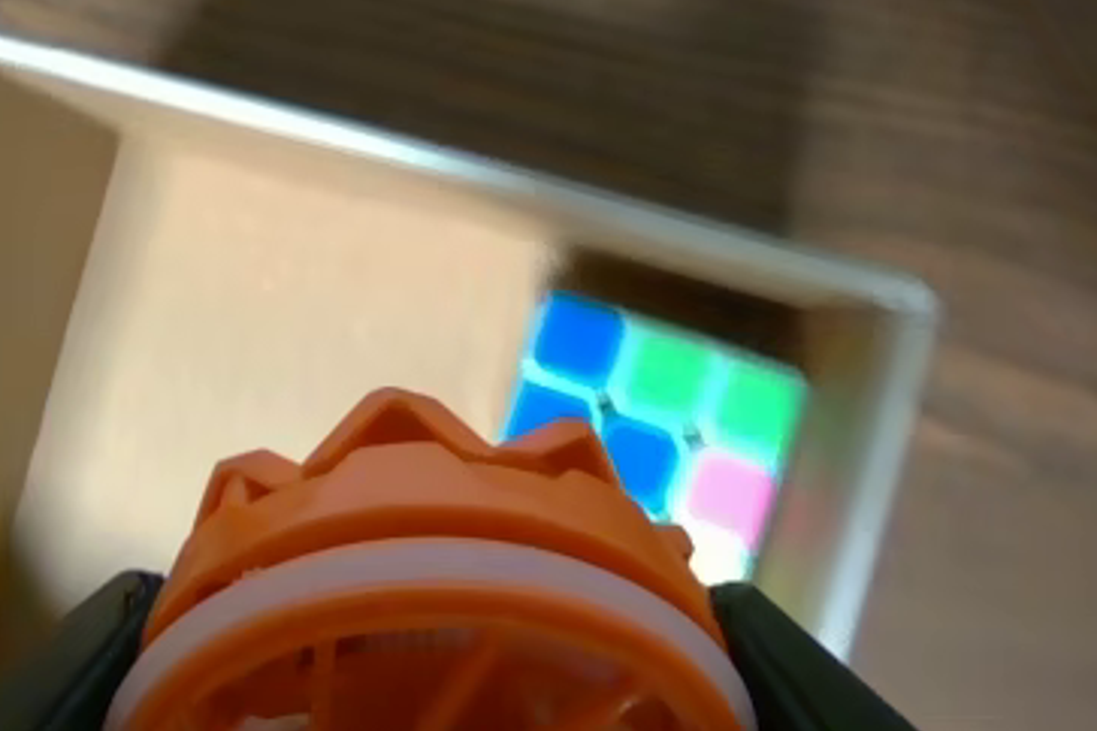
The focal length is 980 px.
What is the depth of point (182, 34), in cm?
27.0
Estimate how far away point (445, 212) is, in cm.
25.6
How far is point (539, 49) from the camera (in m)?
0.261
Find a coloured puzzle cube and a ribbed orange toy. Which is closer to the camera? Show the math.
Coloured puzzle cube: pixel (690, 406), depth ≈ 19.7 cm
Ribbed orange toy: pixel (433, 675), depth ≈ 7.3 cm
Comparison: 7.3 < 19.7
Answer: ribbed orange toy
